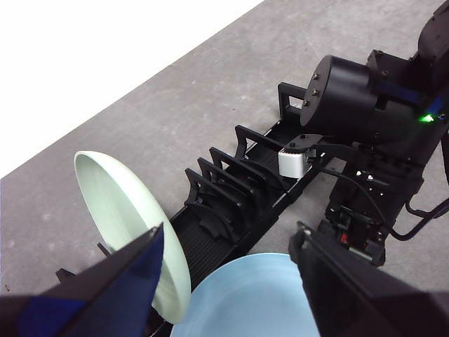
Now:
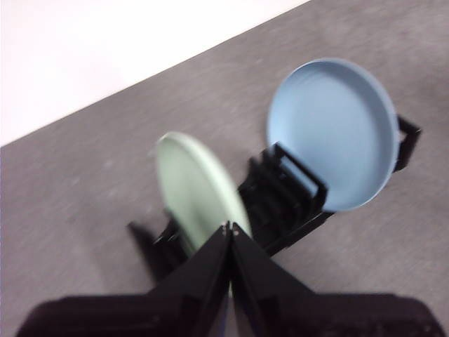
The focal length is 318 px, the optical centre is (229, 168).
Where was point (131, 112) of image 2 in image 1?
[69, 159]
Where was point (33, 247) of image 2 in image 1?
out of view
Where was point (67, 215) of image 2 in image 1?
[4, 281]
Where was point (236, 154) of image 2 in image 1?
[180, 174]
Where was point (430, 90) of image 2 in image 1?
hidden
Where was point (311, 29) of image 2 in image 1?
[239, 44]
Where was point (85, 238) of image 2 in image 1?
hidden
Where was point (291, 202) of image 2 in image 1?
[233, 203]
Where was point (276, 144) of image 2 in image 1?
[212, 150]
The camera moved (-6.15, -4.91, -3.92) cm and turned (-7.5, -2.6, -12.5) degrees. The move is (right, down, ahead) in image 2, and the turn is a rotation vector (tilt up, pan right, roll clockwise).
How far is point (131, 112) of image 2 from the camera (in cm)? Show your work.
In image 1: (69, 159)
Lens distortion: small
Without the rotation = (69, 159) rotated by (7.5, 2.6, 12.5) degrees = (94, 85)
Shift in x = 94 - 131 = -37 px
Pixels from centre = 94 - 229 = -135 px
Depth = (focal length * move right - pixels from centre * move ahead) / shift = (318 * (-6.15) - (-135) * (-3.92)) / (-37) = (-1955.7 - 529.2) / (-37) = -2484.9 / (-37) = 67.2 cm
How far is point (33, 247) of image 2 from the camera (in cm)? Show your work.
In image 1: out of view, so can't triangulate
Depth by eye ≈ 51.4 cm
